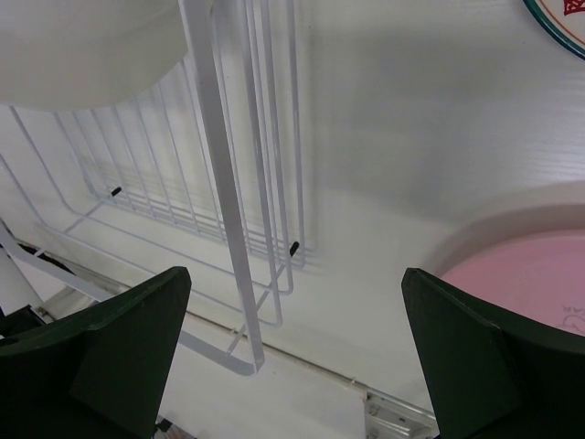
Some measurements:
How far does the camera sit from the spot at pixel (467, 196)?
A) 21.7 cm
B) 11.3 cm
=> A
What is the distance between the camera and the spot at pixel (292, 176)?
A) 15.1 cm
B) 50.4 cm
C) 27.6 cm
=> C
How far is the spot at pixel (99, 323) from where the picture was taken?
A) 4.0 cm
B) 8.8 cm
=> B
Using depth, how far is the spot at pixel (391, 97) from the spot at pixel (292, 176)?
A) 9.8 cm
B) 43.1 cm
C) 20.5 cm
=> A
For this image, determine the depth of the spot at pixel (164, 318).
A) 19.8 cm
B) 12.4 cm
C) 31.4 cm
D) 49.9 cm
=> B
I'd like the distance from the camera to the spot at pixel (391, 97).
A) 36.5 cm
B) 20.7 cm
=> B
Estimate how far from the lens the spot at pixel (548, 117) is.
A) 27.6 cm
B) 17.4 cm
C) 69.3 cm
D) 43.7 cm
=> B
